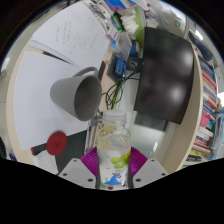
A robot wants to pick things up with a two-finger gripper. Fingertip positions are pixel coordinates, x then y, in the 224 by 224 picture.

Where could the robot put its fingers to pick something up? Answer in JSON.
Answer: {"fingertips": [[56, 107], [85, 70]]}

